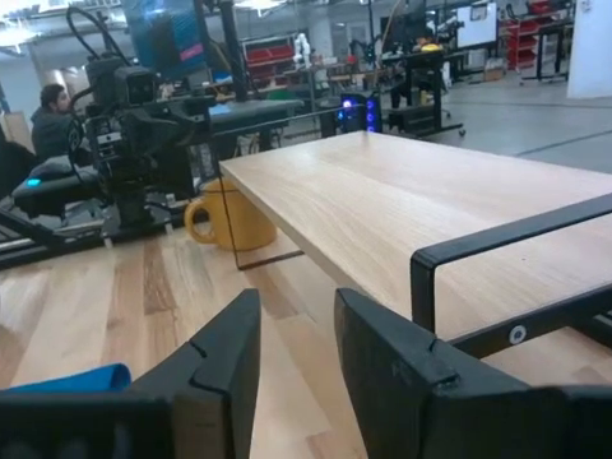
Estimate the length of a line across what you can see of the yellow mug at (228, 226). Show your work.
True size ~ 10.4 cm
Edges: (200, 199), (253, 249)
Size in pixels = sqrt((253 - 200)**2 + (249 - 199)**2) = 73 px
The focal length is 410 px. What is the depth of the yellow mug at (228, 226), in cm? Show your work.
Depth = focal length * true size / size in pixels = 410 * 10.4 / 73 = 58.4 cm
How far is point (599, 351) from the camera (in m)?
0.318
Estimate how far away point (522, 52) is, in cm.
560.6
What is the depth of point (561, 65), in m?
5.587
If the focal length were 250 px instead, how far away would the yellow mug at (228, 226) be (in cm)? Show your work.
Depth = focal length * true size / size in pixels = 250 * 10.4 / 73 = 35.6 cm
